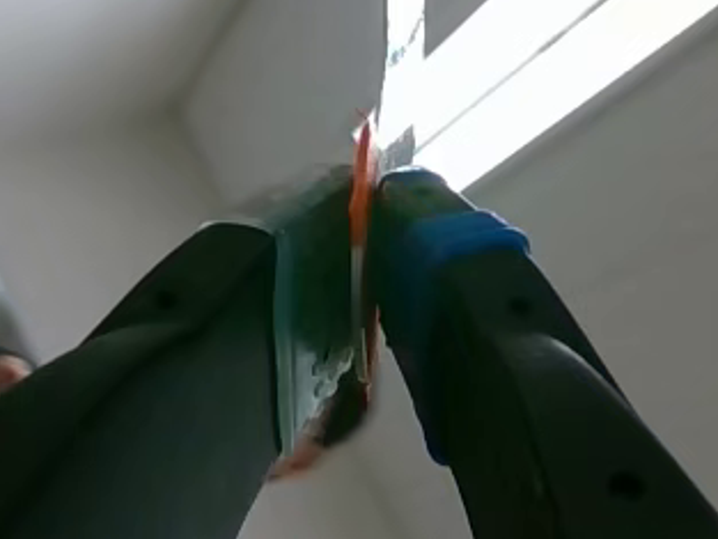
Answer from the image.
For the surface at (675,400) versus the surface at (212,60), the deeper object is the surface at (212,60).
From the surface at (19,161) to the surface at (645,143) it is 6 feet.
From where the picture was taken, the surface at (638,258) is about 5 feet away.
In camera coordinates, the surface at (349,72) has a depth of 6 feet.
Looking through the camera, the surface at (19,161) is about 8 feet away.
